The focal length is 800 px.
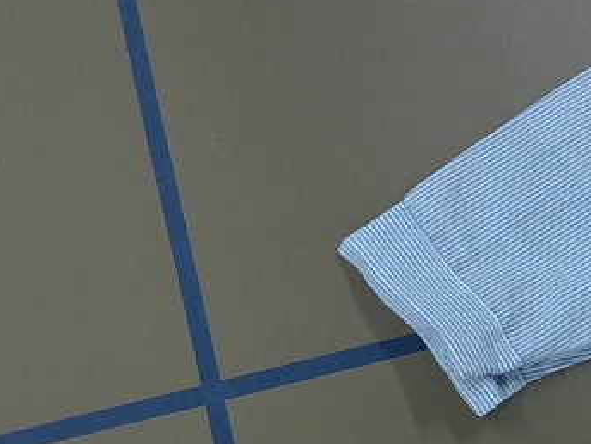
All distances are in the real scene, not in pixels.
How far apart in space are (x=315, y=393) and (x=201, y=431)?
0.059 metres

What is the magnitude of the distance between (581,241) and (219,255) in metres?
0.191

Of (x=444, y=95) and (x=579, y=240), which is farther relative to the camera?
(x=444, y=95)

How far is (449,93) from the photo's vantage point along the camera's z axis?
0.445 metres

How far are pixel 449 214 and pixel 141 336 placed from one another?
0.557 feet

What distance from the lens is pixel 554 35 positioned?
0.456 meters

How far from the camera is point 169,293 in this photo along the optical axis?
1.346 feet

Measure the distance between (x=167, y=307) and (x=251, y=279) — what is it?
0.146 ft

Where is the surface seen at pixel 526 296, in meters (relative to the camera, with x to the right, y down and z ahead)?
(0.118, 0.038, 0.402)

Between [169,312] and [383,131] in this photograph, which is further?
[383,131]

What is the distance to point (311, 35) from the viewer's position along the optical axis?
45.6 cm

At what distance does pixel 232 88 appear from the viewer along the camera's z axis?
0.446 m

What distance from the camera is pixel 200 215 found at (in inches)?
16.66

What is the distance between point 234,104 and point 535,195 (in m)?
0.169

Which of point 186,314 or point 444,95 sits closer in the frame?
point 186,314

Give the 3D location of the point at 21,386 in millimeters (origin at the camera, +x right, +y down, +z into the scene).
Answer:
(-134, 81, 396)

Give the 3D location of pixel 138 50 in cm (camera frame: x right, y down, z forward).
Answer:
(-8.5, -9.2, 45.3)

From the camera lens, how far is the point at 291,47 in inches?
17.86

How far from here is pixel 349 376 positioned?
0.397 metres

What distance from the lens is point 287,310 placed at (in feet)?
1.337

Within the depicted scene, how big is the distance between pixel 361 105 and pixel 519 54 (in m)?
0.095
